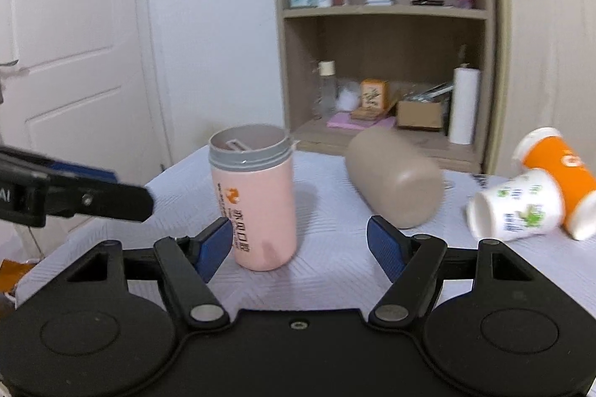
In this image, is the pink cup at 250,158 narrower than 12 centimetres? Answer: yes
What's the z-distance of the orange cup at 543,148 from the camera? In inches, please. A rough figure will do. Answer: about 11 inches
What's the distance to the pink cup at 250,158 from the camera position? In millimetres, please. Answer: about 201 millimetres
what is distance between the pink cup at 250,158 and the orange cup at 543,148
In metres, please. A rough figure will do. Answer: about 0.33 metres
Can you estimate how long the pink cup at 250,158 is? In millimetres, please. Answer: about 119 millimetres
